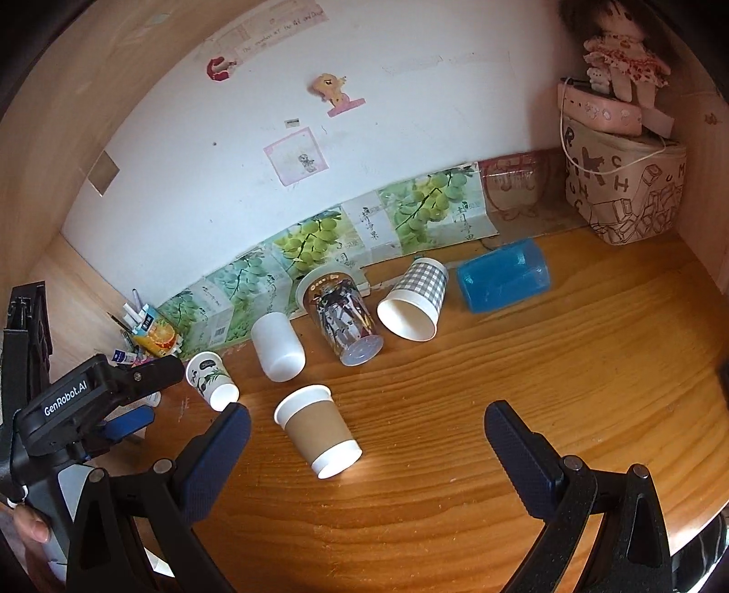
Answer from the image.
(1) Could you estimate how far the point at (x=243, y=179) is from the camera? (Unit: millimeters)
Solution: 352 mm.
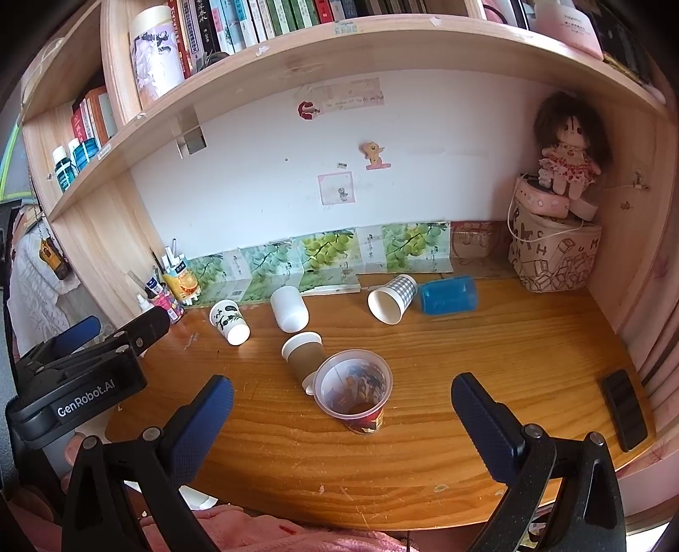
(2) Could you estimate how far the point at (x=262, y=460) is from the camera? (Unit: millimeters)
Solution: 328 mm.
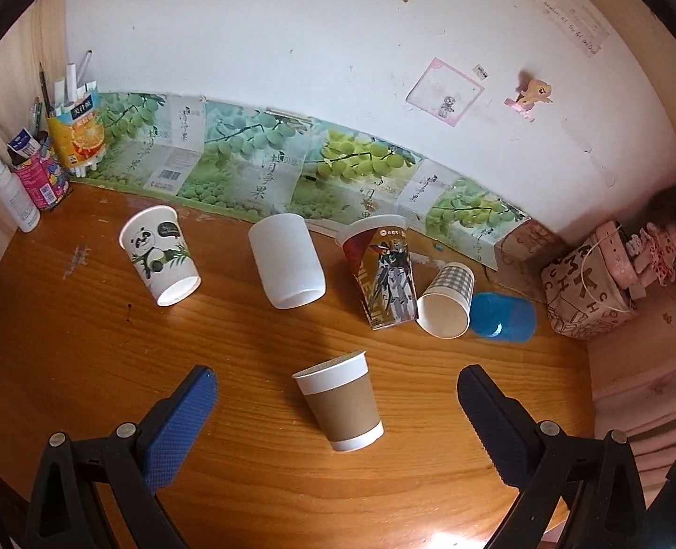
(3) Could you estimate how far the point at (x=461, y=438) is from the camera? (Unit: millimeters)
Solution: 302 mm.
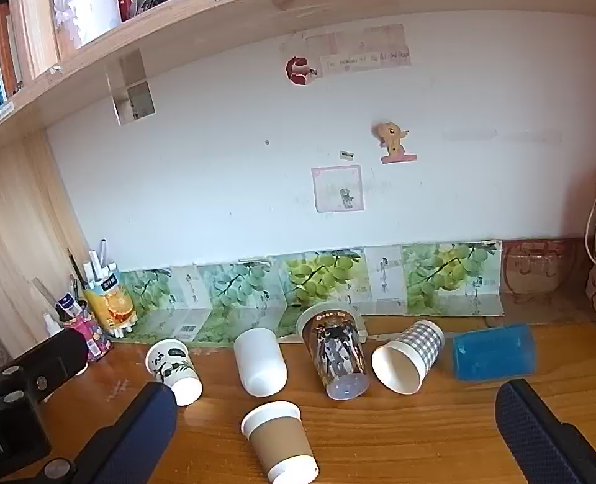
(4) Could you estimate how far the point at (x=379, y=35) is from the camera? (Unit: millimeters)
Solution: 442 mm.
